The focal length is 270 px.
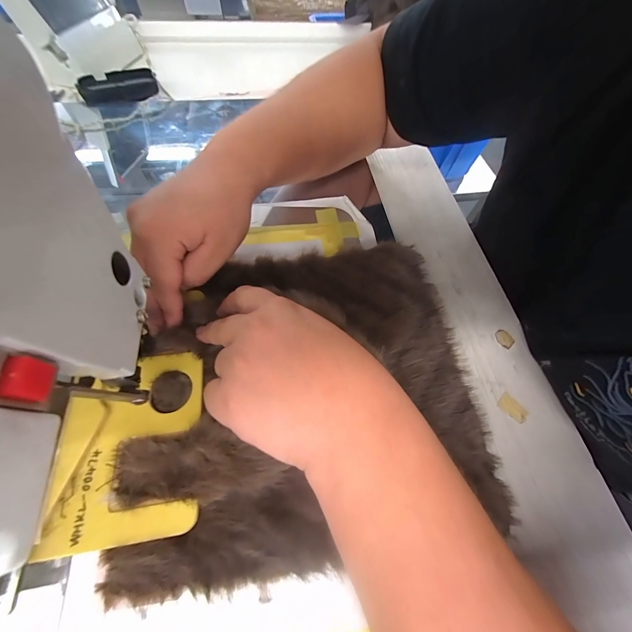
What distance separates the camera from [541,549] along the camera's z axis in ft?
0.667

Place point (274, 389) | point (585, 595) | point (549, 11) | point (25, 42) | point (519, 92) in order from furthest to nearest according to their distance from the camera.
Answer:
1. point (25, 42)
2. point (519, 92)
3. point (549, 11)
4. point (585, 595)
5. point (274, 389)

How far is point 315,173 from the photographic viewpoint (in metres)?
0.305

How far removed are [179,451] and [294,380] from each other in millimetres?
106

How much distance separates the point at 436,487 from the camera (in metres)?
0.120

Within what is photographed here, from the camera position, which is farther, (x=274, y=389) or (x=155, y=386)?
(x=155, y=386)

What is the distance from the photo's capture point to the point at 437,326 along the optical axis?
243 mm

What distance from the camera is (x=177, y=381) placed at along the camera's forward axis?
212 mm

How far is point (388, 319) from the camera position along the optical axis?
0.787 feet

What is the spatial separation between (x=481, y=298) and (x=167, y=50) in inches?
28.50

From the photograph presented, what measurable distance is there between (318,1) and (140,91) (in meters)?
1.618

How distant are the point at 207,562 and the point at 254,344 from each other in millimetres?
140

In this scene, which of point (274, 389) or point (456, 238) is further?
point (456, 238)

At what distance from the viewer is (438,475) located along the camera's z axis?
0.123 metres

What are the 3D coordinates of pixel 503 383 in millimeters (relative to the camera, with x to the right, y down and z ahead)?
(182, 65, 262)

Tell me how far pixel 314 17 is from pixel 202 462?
42.09 inches

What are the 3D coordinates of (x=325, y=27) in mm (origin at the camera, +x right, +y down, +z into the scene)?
(19, -607, 566)

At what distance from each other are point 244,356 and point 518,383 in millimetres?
266

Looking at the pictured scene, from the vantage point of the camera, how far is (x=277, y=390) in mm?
137

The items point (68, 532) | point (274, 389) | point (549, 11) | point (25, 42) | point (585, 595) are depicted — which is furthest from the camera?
point (25, 42)

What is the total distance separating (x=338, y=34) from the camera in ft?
1.880

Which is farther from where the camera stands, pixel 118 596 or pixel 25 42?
pixel 25 42

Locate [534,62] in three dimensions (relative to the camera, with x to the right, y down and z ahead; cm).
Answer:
(20.5, -23.8, 25.3)
